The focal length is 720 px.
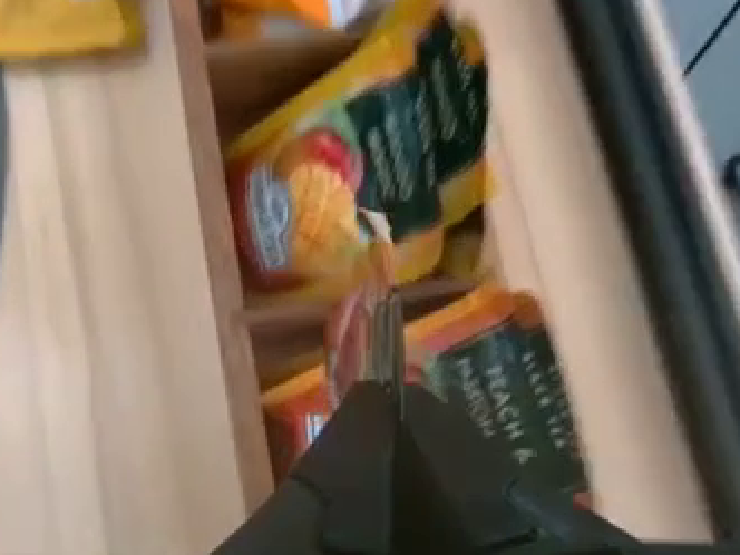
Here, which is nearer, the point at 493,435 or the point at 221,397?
the point at 493,435

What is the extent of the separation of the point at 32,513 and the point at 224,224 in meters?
0.107

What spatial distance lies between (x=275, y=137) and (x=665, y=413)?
0.155 meters

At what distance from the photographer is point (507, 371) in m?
0.172

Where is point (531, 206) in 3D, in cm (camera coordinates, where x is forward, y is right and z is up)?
(25.6, 5.5, 2.5)

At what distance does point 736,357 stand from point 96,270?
20.8cm

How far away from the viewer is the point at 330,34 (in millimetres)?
207

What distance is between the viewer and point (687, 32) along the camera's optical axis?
1285 mm

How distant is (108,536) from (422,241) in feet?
0.420

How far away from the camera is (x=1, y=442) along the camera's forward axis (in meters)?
0.211

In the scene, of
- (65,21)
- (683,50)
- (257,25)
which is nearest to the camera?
(257,25)

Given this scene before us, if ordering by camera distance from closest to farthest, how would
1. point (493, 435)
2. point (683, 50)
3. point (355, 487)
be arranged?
point (355, 487)
point (493, 435)
point (683, 50)

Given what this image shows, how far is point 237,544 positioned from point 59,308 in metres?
0.186

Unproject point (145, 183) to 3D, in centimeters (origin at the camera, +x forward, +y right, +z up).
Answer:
(23.8, -7.5, 3.1)

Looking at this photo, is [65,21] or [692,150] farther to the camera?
[692,150]

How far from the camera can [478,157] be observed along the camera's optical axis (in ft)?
0.601

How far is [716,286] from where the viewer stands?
0.245 meters

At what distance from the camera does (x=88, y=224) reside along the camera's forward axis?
0.231 metres

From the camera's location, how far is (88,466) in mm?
213

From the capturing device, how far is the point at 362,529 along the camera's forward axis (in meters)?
0.063

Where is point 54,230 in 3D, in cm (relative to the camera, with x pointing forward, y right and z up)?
(22.9, -10.3, 1.5)

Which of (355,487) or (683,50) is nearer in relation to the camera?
(355,487)

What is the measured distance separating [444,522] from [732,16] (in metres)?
1.425
